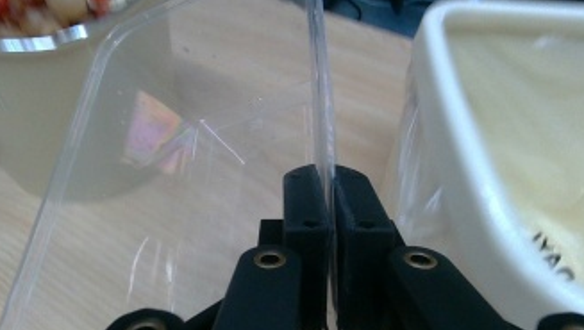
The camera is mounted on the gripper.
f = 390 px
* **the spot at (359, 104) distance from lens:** 36.8 centimetres.
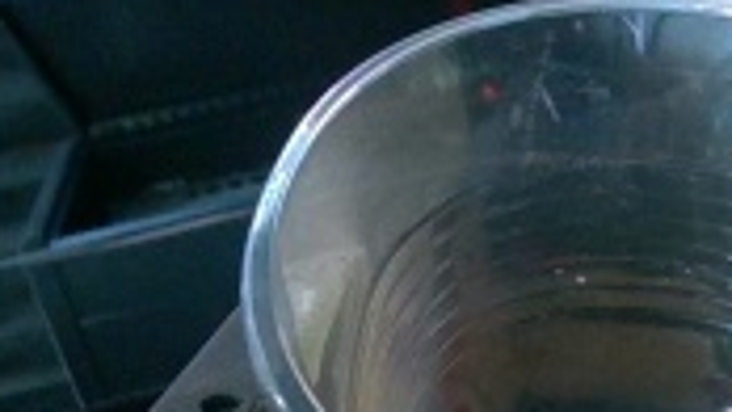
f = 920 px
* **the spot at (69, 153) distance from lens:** 170.5 centimetres.
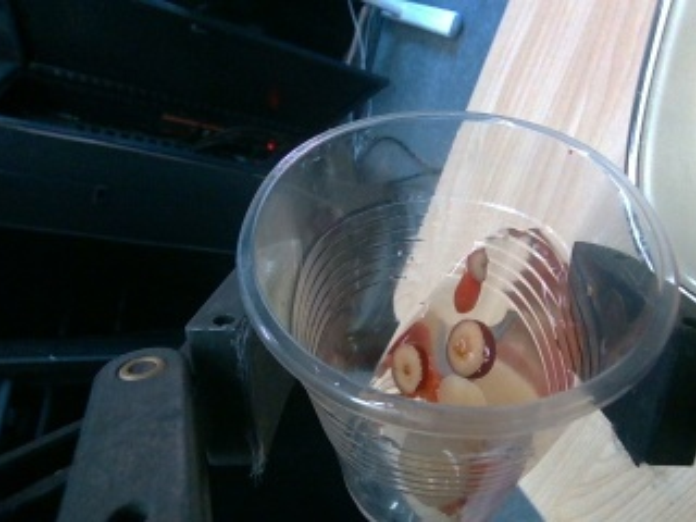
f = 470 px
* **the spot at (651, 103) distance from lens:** 12.8 centimetres.
